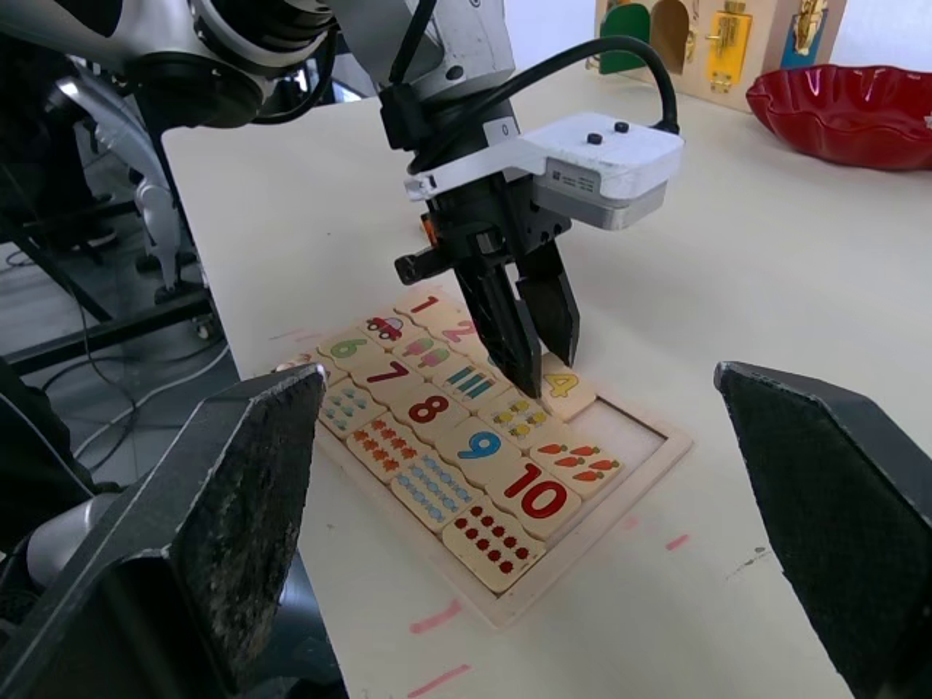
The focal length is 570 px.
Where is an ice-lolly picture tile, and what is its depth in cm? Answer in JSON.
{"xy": [484, 538], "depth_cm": 23.0}
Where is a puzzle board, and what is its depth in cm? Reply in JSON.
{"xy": [500, 481], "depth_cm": 25.1}
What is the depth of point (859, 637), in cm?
6.7
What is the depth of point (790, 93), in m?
0.595
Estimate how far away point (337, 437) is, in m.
0.279
